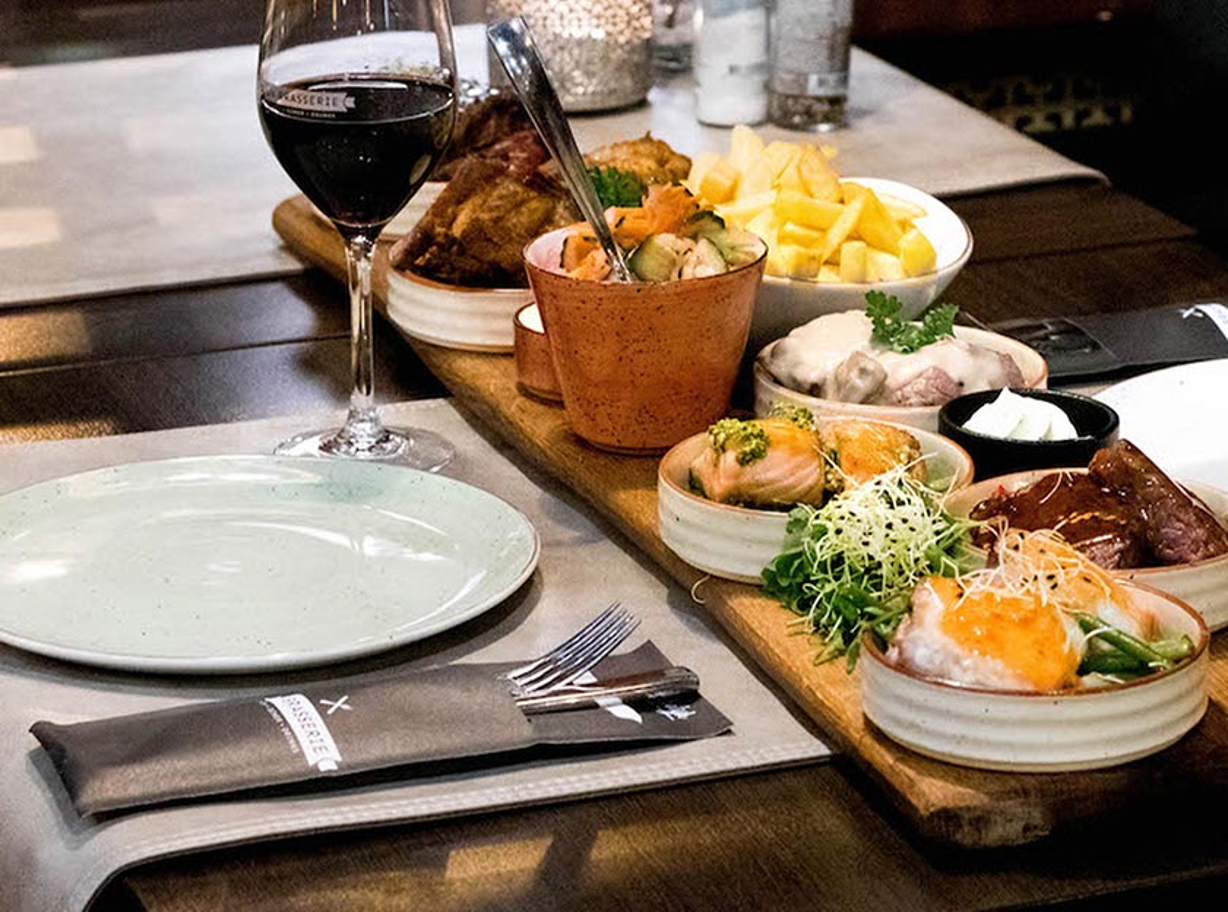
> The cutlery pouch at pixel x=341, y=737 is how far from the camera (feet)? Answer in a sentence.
The distance between the lens and the cutlery pouch at pixel x=341, y=737 is 4 feet.
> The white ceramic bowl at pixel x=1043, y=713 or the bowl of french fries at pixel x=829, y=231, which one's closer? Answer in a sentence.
In the comparison between the bowl of french fries at pixel x=829, y=231 and the white ceramic bowl at pixel x=1043, y=713, the closer to the camera is the white ceramic bowl.
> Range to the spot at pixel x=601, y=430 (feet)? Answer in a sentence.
The z-distance from the camera to the spot at pixel x=601, y=430 is 5 feet.
